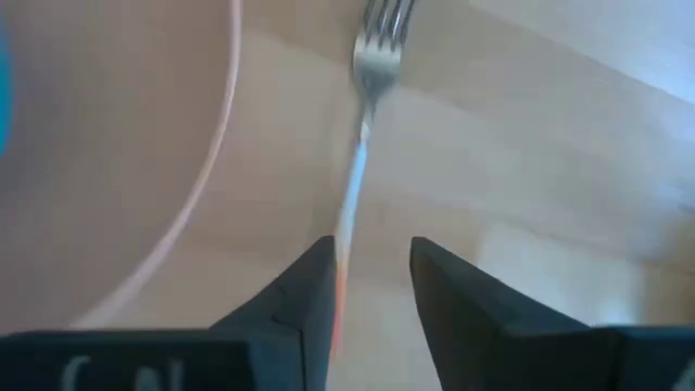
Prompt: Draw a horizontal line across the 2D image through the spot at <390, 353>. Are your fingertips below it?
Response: No.

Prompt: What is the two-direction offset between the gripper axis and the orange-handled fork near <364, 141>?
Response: Shift 0.2 centimeters left and 2.1 centimeters up.

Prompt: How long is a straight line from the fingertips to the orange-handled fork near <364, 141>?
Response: It's 7.2 centimeters.

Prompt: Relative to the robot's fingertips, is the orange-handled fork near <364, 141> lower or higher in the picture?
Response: In the picture, the orange-handled fork near <364, 141> appears higher than the robot's fingertips.

